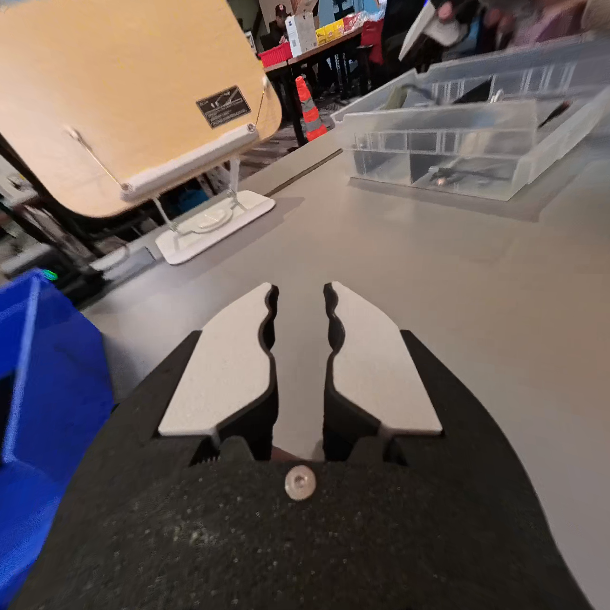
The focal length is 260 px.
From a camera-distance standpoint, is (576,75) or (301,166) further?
(301,166)

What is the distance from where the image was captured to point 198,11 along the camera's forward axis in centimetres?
35.8

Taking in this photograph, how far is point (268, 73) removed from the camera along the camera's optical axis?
96.82 inches

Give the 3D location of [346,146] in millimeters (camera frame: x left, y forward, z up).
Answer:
(-70, 426, 263)

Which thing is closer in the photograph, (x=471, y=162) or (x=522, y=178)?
(x=522, y=178)

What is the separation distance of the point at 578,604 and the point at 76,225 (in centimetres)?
191.0

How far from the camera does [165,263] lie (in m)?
0.454

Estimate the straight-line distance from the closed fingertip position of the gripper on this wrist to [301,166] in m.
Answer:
0.557

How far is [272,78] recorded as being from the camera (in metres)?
2.522

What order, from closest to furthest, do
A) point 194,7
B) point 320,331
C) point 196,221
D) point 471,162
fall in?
point 320,331 → point 471,162 → point 194,7 → point 196,221

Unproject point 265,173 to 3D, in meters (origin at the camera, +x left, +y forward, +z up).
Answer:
(0.099, 0.639, 0.328)

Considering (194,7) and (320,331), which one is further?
(194,7)

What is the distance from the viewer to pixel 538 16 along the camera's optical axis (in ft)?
1.076

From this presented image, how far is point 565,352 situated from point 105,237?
6.280 feet

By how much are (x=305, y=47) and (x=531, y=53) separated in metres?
2.589

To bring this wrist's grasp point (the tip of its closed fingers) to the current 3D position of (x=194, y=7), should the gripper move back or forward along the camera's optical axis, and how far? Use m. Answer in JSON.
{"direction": "forward", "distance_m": 0.213}

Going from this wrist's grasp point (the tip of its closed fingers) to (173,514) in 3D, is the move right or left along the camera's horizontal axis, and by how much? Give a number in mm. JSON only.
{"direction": "left", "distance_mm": 22}

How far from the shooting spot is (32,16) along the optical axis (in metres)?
0.299

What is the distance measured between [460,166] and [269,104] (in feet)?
0.978

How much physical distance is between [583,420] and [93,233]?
201.8cm

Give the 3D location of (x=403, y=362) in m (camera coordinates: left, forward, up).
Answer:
(-0.031, 0.080, -0.018)

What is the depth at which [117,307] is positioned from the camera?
0.392 meters

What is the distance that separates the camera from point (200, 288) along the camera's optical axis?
1.198ft

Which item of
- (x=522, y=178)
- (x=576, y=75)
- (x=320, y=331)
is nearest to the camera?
(x=320, y=331)

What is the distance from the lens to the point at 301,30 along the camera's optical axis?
2078 millimetres

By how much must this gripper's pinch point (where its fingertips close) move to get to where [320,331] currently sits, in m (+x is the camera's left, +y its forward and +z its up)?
(-0.017, 0.109, -0.036)

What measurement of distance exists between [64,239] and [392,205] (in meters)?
2.891
